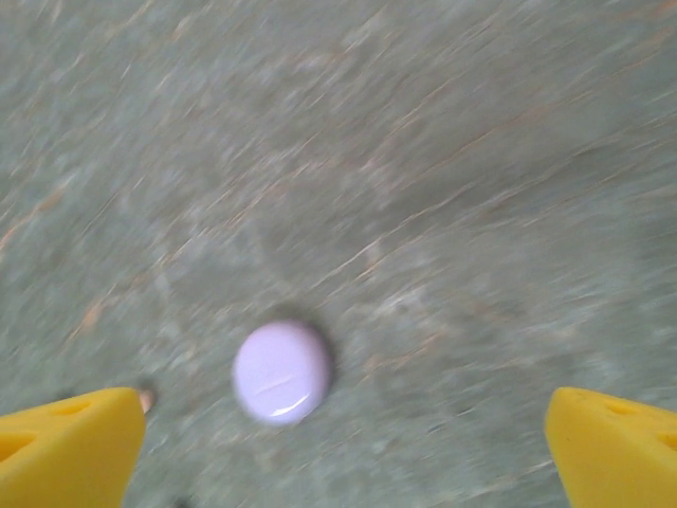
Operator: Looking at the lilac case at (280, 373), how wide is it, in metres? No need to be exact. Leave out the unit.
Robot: 0.05
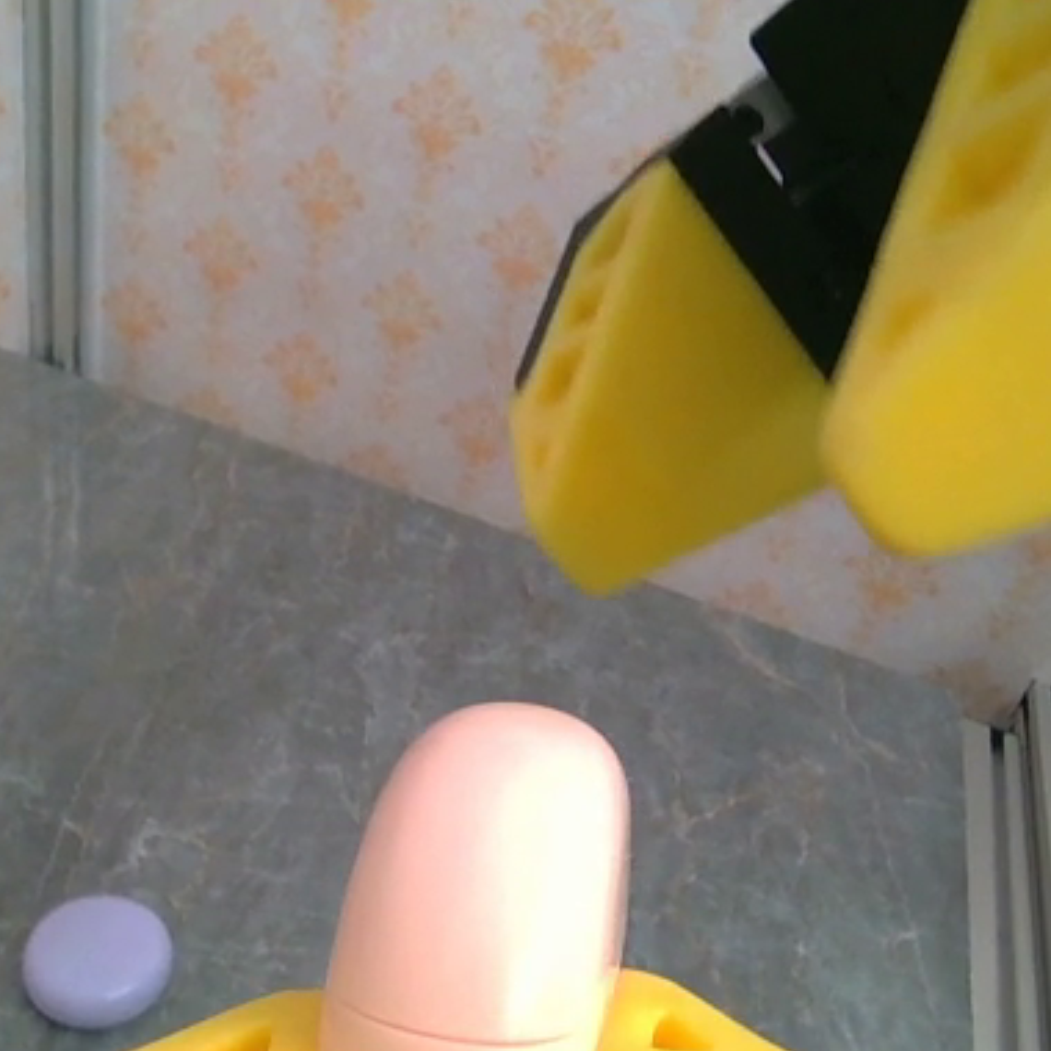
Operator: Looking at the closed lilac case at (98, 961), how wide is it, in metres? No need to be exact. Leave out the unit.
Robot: 0.05
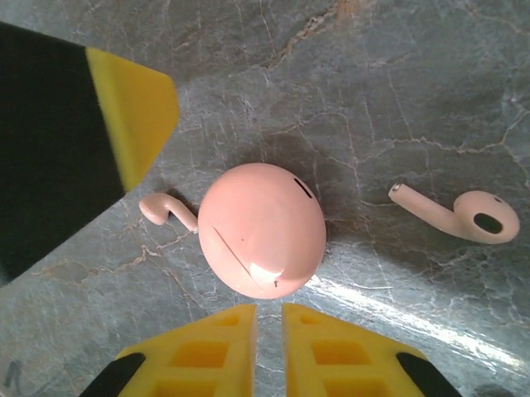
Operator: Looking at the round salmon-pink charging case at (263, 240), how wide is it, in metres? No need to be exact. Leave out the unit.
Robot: 0.05
